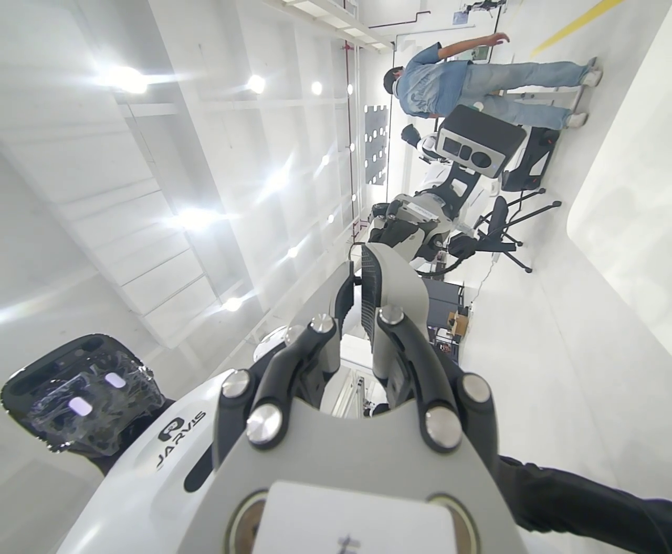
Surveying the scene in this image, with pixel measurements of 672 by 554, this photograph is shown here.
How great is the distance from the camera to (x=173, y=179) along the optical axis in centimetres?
295.2

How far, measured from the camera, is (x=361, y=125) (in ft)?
19.918

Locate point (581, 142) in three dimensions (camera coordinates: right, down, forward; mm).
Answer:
(1736, -901, 1807)

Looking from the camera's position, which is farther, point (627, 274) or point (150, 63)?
point (150, 63)

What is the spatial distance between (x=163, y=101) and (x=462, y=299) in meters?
5.185

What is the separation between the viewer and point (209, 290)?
11.851 ft

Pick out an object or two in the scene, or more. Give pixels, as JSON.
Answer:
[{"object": "thin strap", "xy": [351, 262]}, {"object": "person", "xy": [472, 89]}]

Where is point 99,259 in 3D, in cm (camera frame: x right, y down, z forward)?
(-276.0, 0.2, 252.1)

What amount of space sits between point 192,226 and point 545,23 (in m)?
5.351

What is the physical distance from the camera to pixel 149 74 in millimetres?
2539

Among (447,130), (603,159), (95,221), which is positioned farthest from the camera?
(95,221)

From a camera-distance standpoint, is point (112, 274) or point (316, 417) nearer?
point (316, 417)

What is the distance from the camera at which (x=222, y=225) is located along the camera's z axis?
3592mm

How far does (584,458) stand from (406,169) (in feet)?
19.819

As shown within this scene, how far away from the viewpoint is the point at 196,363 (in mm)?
3726

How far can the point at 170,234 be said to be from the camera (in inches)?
119.40

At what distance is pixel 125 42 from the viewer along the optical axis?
7.657 feet

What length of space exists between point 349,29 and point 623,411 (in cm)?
676.8
